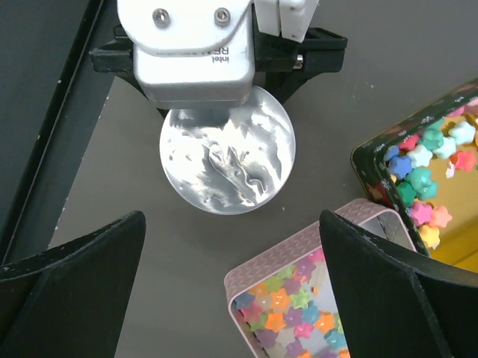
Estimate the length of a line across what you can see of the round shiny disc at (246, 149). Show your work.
Actual size ≈ 8.4 cm
Edges: (166, 174), (294, 136)
Size in the image = √((294 - 166)² + (174 - 136)²) = 134 px
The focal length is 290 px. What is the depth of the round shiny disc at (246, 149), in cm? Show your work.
Distance = focal length · actual size / size in the image = 290 · 8.4 / 134 = 18.2 cm
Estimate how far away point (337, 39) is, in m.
0.152
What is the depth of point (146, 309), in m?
0.291
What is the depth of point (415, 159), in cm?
27.8
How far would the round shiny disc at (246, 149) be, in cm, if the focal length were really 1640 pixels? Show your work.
Distance = focal length · actual size / size in the image = 1640 · 8.4 / 134 = 102.8 cm
